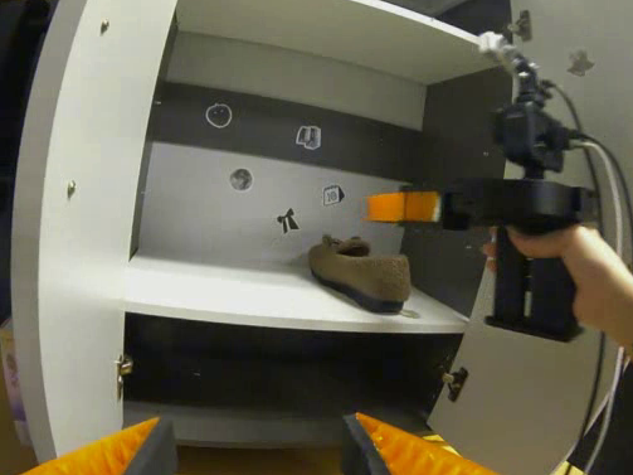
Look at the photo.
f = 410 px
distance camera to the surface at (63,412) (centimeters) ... 19
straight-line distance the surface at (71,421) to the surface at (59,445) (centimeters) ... 3
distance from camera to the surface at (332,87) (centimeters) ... 71
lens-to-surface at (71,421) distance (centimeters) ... 21
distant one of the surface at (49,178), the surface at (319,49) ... surface at (319,49)
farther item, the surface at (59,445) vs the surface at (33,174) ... surface at (59,445)
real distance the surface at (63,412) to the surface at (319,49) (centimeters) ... 69
